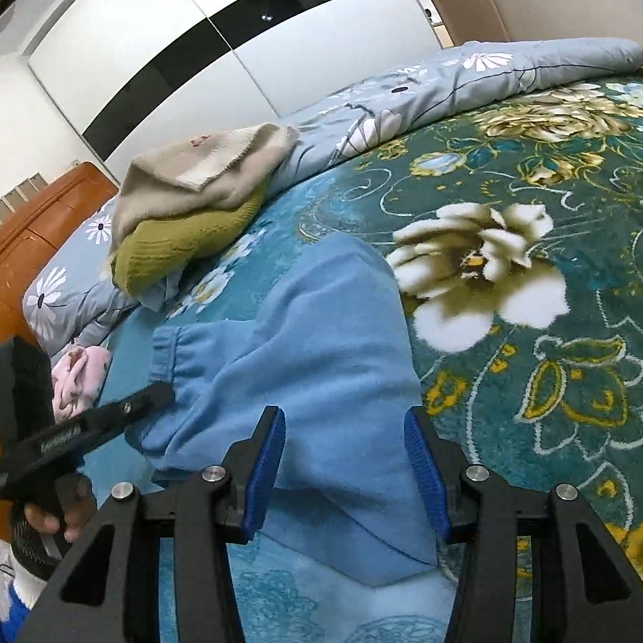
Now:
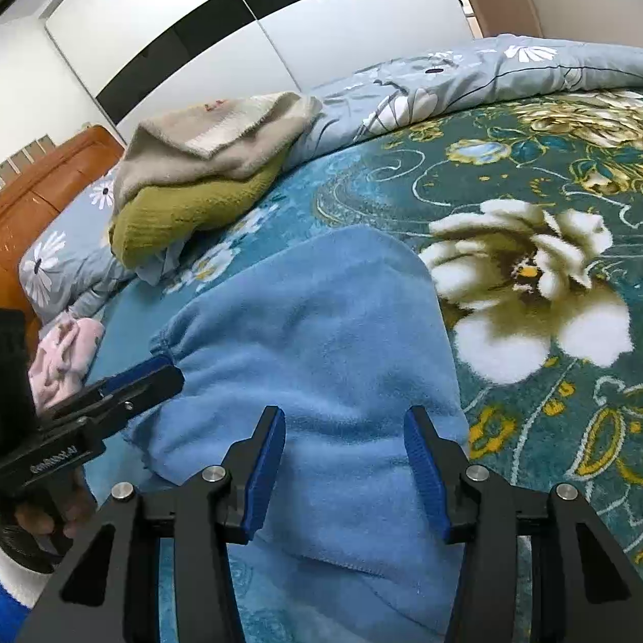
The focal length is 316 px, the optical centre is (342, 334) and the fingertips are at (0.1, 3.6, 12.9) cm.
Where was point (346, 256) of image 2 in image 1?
[325, 270]
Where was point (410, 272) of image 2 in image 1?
[378, 276]
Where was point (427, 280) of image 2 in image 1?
[392, 280]
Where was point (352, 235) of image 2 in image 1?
[329, 251]
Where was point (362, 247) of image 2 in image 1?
[338, 261]
